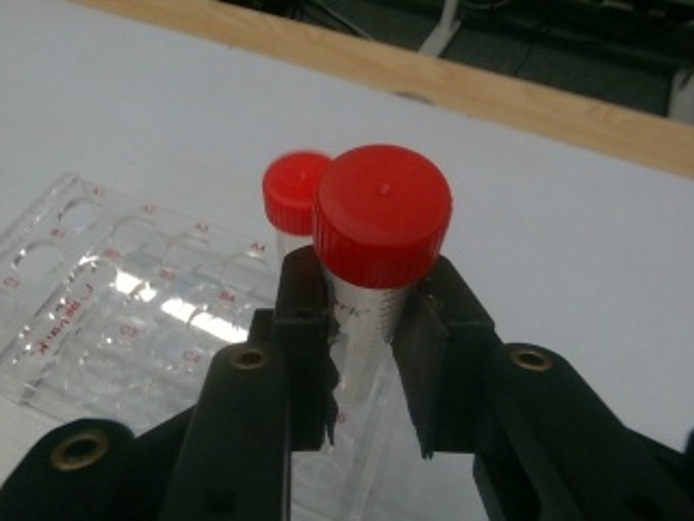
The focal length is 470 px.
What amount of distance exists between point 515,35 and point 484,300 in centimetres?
167.6

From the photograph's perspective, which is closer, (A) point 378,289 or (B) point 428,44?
(A) point 378,289

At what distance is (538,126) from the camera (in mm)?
375

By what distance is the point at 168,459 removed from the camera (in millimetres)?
64

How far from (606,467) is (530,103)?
0.392 metres

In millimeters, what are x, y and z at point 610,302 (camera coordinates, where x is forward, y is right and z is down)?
(258, 139, 22)

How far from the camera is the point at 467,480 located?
0.197 m

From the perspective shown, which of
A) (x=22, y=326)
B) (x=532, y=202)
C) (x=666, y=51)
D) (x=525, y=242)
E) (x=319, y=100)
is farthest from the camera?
(x=666, y=51)

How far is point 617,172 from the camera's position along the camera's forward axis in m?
0.323

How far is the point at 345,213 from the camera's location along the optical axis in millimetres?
70

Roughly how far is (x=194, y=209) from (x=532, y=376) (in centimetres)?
24.1

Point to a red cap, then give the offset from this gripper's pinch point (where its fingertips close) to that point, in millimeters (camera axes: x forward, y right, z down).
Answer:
[384,215], offset (-42, 4, -13)

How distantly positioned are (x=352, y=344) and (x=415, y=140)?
0.841 feet

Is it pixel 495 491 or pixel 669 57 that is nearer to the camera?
pixel 495 491

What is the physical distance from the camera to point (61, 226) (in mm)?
173

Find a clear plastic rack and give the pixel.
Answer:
(96, 315)

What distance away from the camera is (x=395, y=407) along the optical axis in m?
0.211

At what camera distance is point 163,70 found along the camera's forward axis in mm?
357

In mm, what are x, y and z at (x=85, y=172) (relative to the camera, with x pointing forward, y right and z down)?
(286, -165, -56)
